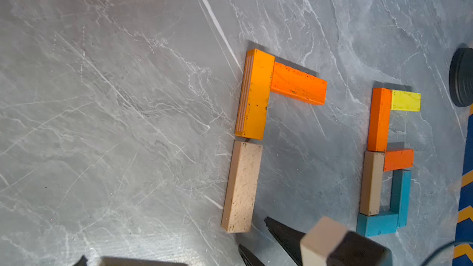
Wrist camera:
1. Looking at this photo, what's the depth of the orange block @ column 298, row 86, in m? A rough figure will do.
In camera coordinates, the orange block @ column 298, row 86 has a depth of 0.29 meters.
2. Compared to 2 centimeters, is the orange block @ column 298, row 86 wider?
Yes.
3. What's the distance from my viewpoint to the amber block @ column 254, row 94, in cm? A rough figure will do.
The distance from the camera to the amber block @ column 254, row 94 is 27 centimeters.
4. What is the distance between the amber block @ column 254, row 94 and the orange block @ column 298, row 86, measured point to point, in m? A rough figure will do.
The real-world distance between the amber block @ column 254, row 94 and the orange block @ column 298, row 86 is approximately 0.06 meters.
